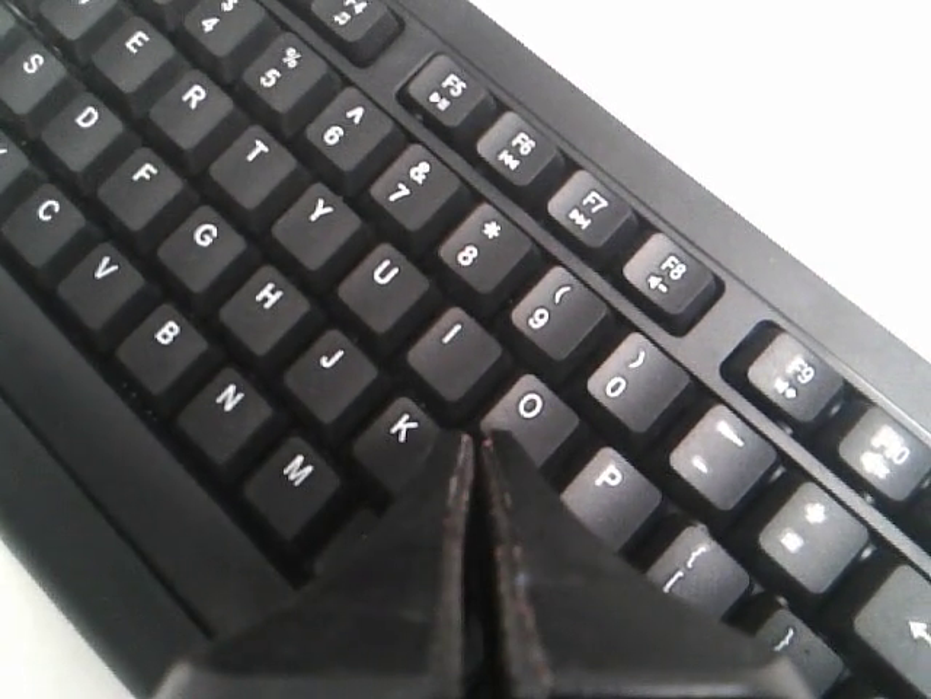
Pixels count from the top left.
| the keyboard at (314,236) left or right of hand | Left. |
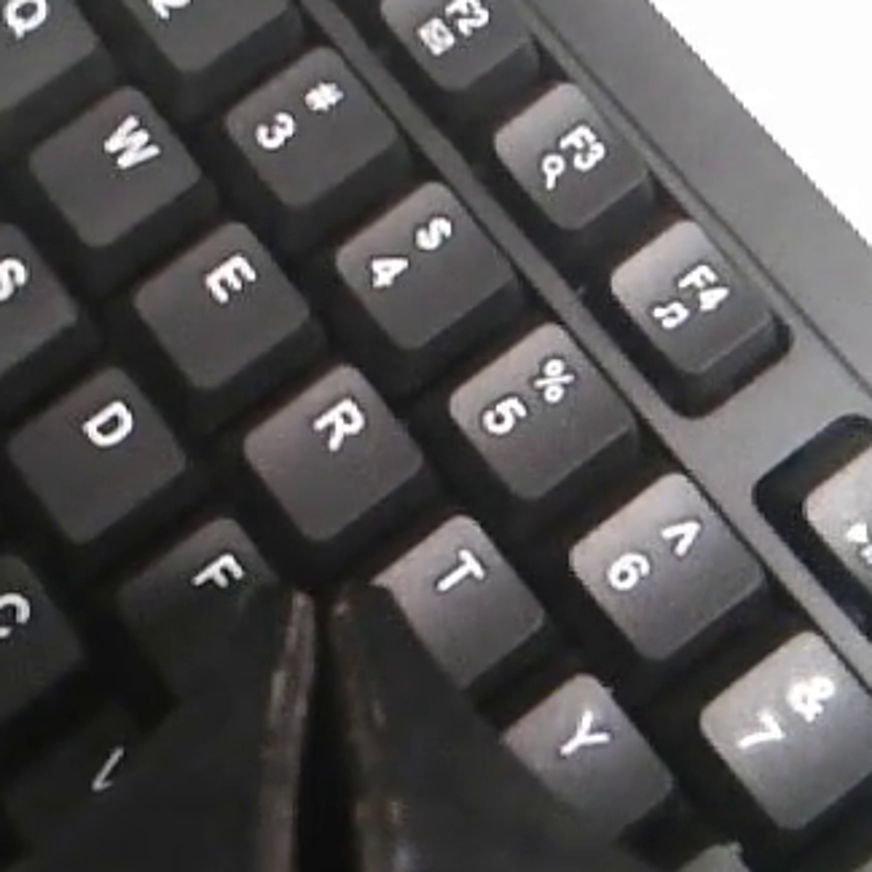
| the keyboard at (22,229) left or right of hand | Left. |
